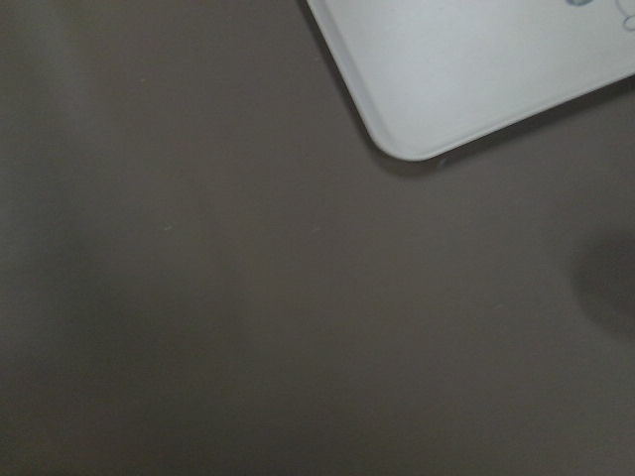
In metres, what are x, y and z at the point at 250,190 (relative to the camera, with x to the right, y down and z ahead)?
(-0.053, -0.039, 0.361)

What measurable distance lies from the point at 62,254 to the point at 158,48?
0.186 meters

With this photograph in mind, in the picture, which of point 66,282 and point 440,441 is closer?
point 440,441

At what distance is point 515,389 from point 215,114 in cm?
30.7

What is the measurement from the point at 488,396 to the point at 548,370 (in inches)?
1.81

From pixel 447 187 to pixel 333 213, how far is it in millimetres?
88

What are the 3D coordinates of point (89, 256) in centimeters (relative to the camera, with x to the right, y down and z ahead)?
(-18.4, 1.3, 37.2)

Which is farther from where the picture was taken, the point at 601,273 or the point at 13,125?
the point at 13,125

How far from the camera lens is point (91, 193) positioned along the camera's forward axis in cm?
37.5

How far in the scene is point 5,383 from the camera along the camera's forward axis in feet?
1.220

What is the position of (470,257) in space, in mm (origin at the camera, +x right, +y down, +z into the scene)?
(113, 12, 341)

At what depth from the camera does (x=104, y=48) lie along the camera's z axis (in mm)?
381

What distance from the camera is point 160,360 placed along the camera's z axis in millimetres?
361

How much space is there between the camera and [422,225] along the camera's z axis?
0.346 meters

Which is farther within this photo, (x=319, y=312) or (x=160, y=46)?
(x=160, y=46)

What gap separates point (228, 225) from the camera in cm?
36.2

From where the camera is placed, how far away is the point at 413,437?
339mm

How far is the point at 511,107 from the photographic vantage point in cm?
34.3

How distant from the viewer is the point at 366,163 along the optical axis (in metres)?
0.353

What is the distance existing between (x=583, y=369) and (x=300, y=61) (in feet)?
1.021

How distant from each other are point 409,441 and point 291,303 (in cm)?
13.3
